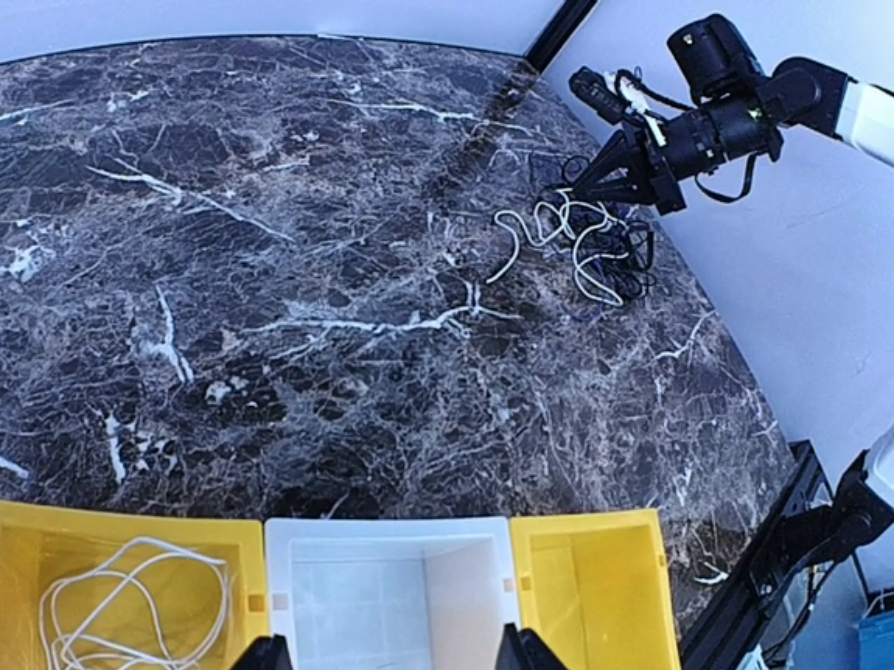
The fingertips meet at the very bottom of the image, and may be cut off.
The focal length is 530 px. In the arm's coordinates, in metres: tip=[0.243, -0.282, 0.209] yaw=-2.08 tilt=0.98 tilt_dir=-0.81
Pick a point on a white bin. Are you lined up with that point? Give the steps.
White bin: at (391, 610)
Spot straight below the gripper: (244, 641)
Error right in the image ≈ 0.084 m
Error up in the image ≈ 0.020 m
Image right, in the arm's axes = (cos(yaw), sin(yaw)) = (cos(-2.08), sin(-2.08)) = (-0.487, -0.873)
Image up, in the arm's axes = (-sin(yaw), cos(yaw)) = (0.873, -0.487)
Move = error right · image right + error up · image up = 0.084 · (-0.487, -0.873) + 0.020 · (0.873, -0.487) = (-0.023, -0.083) m
New position = tip + move = (0.243, -0.282) + (-0.023, -0.083) = (0.220, -0.365) m
Distance to move = √((-0.023)² + (-0.083)²) = 0.086 m
Lined up (within 0.02 m)? 0.086 ≥ 0.02, so no
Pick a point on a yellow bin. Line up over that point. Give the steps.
Yellow bin: at (591, 571)
Spot straight below the gripper: (244, 641)
Error right in the image ≈ 0.227 m
Error up in the image ≈ 0.041 m
Image right, in the arm's axes = (cos(yaw), sin(yaw)) = (cos(-2.08), sin(-2.08)) = (-0.487, -0.873)
Image up, in the arm's axes = (-sin(yaw), cos(yaw)) = (0.873, -0.487)
Move = error right · image right + error up · image up = 0.227 · (-0.487, -0.873) + 0.041 · (0.873, -0.487) = (-0.075, -0.218) m
New position = tip + move = (0.243, -0.282) + (-0.075, -0.218) = (0.168, -0.500) m
Distance to move = √((-0.075)² + (-0.218)²) = 0.231 m
Lined up to begin with (within 0.02 m)? 0.231 ≥ 0.02, so no
